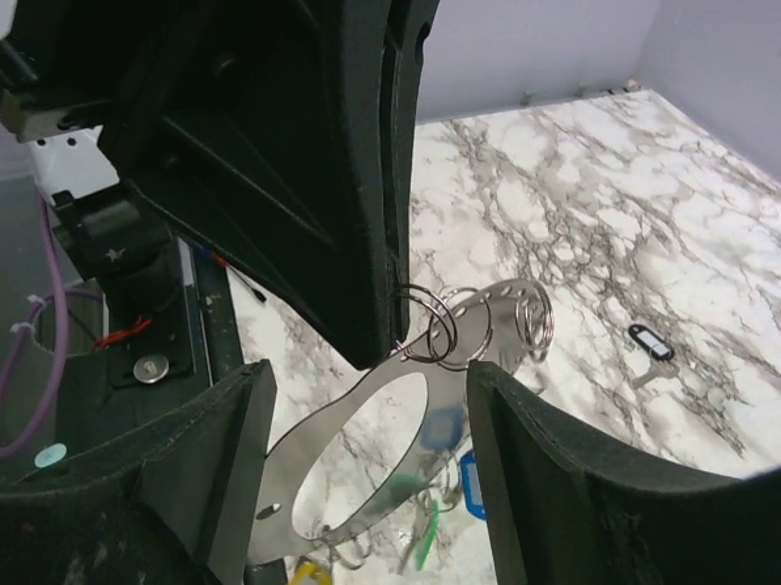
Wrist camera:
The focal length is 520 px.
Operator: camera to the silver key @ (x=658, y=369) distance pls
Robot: 475 mm
